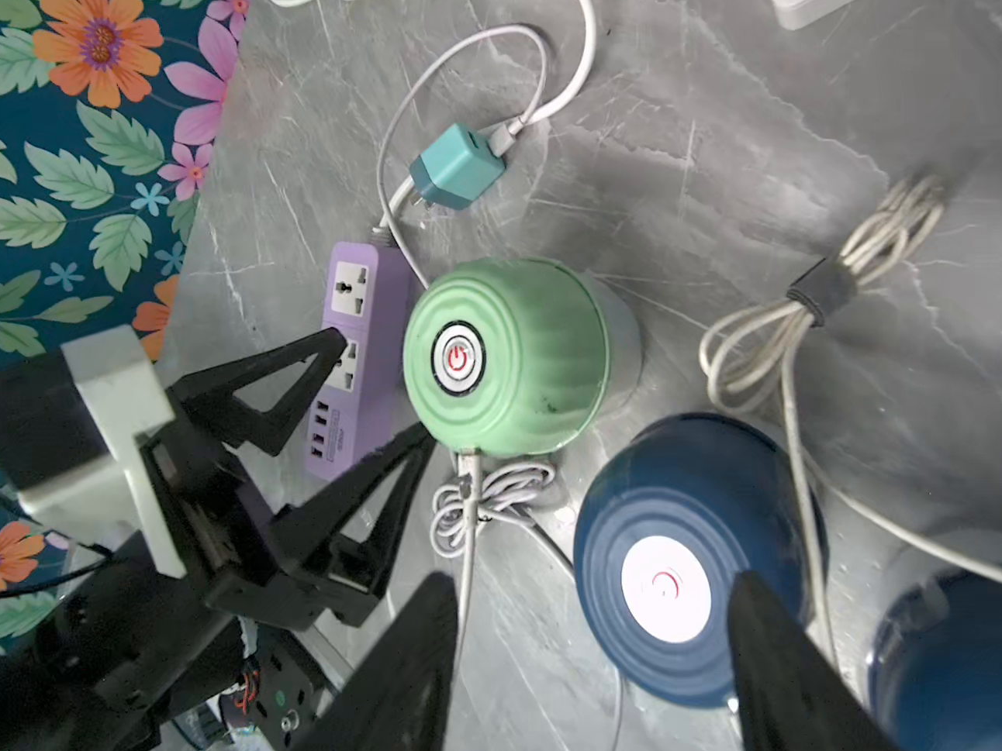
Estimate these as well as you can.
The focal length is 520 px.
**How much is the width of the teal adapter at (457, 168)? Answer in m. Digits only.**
0.052

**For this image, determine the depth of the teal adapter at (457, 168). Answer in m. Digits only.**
0.322

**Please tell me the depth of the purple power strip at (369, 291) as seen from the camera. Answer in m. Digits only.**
0.364

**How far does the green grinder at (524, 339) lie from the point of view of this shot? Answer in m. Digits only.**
0.207

